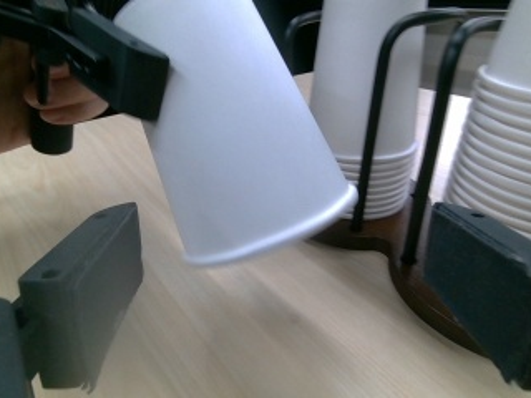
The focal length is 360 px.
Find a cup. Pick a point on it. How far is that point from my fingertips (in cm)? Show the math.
Where the fingertips would meet: at (278, 219), depth ≈ 11.2 cm
Cup: at (259, 189), depth ≈ 11.3 cm
Forward = object depth − fingertip depth = 11.3 − 11.2 = 0.1 cm
Right of the fingertips ≈ -0.6 cm
Down from the fingertips ≈ -0.9 cm
Distance = √(forward² + right² + down²) = √(0.1² + (-0.6)² + (-0.9)²) = 1.1 cm
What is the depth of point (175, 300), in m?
0.197
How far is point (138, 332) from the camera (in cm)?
18.1
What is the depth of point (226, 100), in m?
0.112
